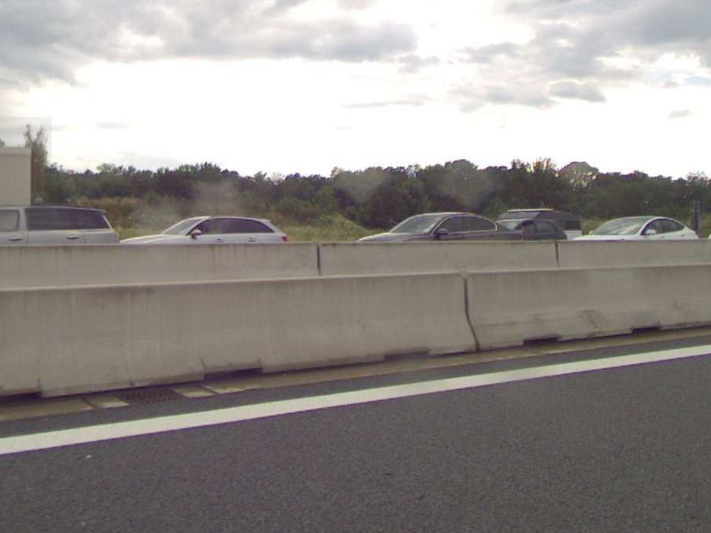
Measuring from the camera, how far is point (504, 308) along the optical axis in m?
9.11

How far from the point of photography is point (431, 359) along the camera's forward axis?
26.2 ft

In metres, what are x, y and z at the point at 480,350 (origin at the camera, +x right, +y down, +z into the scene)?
(1.29, 0.84, 8.50)

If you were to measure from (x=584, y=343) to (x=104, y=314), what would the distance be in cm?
514

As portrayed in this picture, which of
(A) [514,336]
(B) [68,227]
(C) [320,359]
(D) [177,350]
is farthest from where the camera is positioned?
(B) [68,227]

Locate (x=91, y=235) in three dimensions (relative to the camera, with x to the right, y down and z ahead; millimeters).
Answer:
(-4510, -491, 12656)

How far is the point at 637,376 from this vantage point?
751 centimetres

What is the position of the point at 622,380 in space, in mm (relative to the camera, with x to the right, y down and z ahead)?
(2402, 983, 7557)

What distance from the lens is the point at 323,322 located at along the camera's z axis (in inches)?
296

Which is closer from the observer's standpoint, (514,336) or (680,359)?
(680,359)

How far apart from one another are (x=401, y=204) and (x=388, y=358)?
6536 centimetres

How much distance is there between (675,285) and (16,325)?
29.0ft

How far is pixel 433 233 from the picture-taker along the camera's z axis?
14.6 meters

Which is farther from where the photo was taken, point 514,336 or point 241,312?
point 514,336

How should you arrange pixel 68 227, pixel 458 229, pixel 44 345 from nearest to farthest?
pixel 44 345 → pixel 68 227 → pixel 458 229

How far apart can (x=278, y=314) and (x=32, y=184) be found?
18.4m

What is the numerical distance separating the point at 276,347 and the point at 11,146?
732 inches

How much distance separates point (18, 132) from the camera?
22606 millimetres

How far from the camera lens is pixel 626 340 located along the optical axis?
8737mm

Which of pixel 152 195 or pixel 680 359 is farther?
pixel 152 195

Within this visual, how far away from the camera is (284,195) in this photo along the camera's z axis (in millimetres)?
71981

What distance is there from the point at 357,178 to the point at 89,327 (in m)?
67.8

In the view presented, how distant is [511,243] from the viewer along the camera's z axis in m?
15.8
